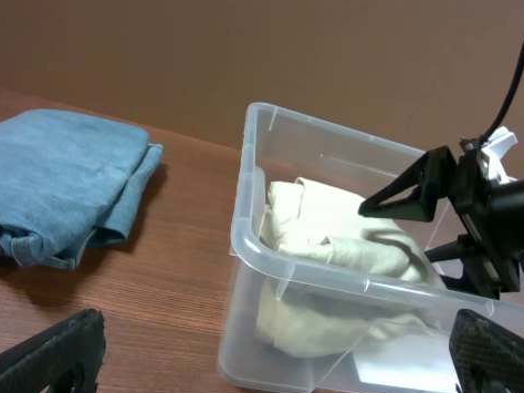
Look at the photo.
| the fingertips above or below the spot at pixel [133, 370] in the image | above |
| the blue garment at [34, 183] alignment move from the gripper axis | left 213 mm, down 50 mm |
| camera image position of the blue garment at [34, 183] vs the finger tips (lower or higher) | higher |
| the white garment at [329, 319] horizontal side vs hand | right |
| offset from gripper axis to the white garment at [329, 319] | right 31 mm, down 90 mm |
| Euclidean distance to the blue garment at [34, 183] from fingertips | 304 mm |
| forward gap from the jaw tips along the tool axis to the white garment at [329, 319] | 95 mm |
